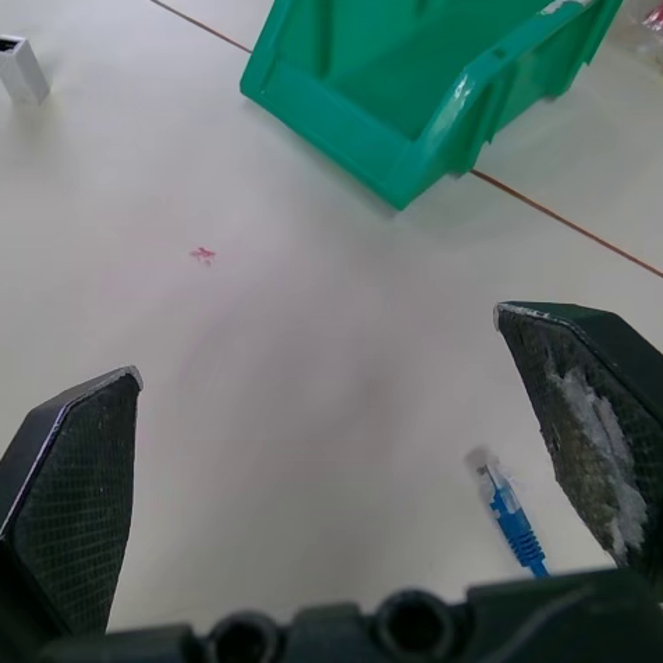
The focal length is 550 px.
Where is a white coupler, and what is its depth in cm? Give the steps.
Position in the image: (18, 67)
Edge pixels: (0, 78), (38, 61)
Apparent size = sqrt((38 - 0)^2 + (78 - 61)^2) = 42 px
Physical size: about 2.4 cm
Depth = focal length * physical size / apparent size = 550 * 2.4 / 42 = 31.4 cm
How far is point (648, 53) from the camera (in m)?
0.336
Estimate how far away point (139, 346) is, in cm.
24.8
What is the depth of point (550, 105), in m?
0.315
